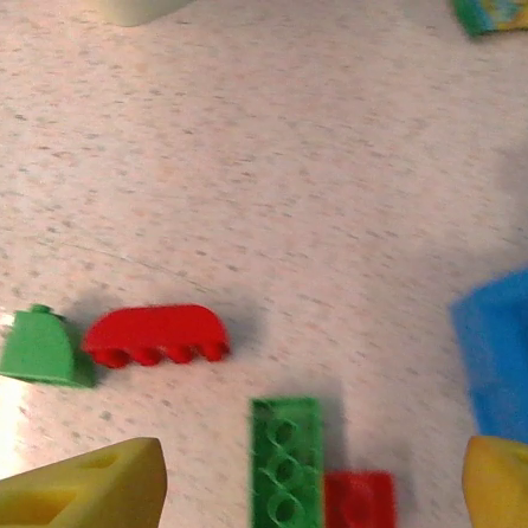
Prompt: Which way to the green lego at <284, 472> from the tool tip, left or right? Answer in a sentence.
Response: To line up with the green lego at <284, 472>, the gripper must shift left.

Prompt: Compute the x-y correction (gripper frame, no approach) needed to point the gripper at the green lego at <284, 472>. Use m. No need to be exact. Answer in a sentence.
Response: Aligning the claw with the green lego at <284, 472> in the gripper's own frame takes 0.01 m left and 0.09 m down.

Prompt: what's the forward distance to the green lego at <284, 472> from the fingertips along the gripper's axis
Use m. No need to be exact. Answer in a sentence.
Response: The along-axis distance from the fingertips to the green lego at <284, 472> works out to 0.08 m.

